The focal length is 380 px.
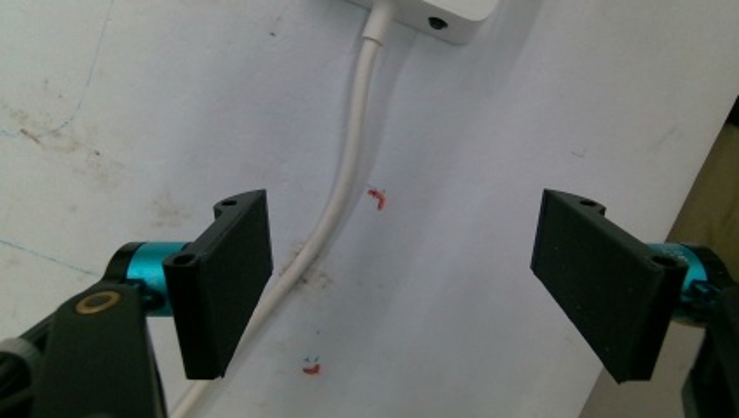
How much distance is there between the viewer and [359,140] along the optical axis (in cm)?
18.0

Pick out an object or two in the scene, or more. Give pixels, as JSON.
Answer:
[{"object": "cord", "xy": [337, 209]}]

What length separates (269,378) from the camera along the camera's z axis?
0.199 meters

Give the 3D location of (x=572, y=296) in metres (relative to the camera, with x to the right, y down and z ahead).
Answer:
(0.050, 0.022, 0.093)

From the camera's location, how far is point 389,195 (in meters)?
0.188

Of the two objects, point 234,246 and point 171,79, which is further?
point 171,79

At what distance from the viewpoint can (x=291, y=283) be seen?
0.621 ft

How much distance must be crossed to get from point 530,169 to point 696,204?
0.110m

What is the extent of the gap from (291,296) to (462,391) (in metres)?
0.104

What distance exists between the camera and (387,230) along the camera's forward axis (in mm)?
190

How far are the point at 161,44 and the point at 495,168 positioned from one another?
172mm

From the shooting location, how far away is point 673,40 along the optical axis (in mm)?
181

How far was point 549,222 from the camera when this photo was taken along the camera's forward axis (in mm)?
108

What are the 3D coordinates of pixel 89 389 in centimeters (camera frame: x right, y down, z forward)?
(-3.5, 2.3, 4.7)

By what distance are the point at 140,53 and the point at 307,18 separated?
8.2cm

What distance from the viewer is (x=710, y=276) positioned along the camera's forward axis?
2.98 inches

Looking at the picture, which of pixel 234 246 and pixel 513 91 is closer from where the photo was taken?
pixel 234 246
